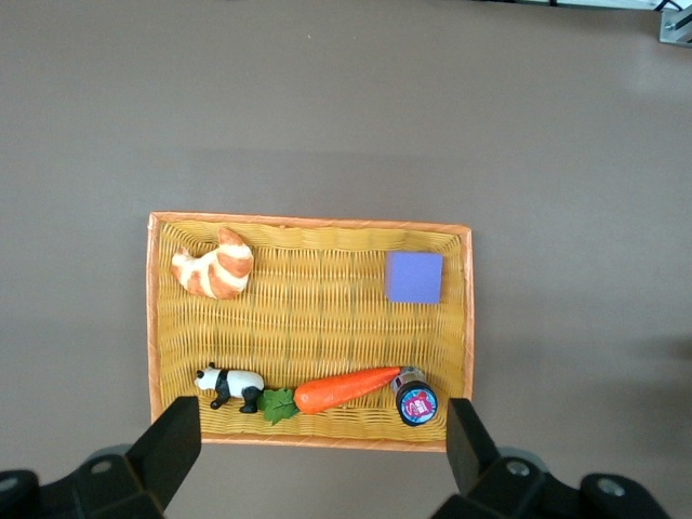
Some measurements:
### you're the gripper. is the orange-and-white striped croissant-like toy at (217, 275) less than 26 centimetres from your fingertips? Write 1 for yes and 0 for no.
0

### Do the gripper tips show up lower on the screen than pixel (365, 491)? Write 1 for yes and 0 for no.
0.

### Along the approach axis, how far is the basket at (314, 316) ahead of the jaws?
40.5 centimetres.

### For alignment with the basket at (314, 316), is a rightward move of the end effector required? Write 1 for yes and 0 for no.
0

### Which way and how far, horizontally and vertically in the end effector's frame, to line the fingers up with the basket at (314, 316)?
Left 3.9 centimetres / down 4.4 centimetres.

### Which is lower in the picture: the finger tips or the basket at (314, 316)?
The finger tips.

